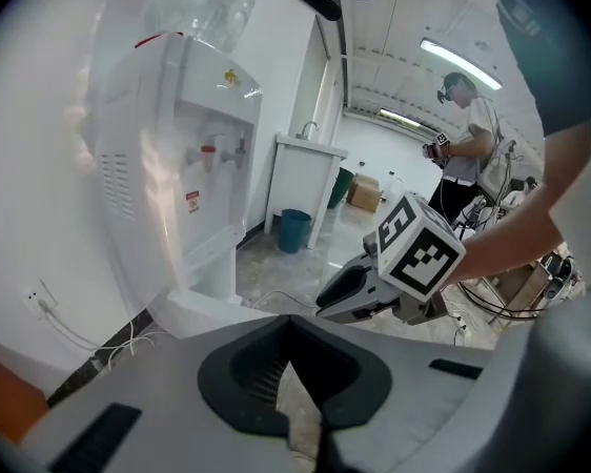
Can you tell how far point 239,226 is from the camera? 0.466 m
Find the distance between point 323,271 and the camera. 1.118 m
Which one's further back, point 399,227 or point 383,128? point 383,128
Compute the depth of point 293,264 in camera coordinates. 1.116 m
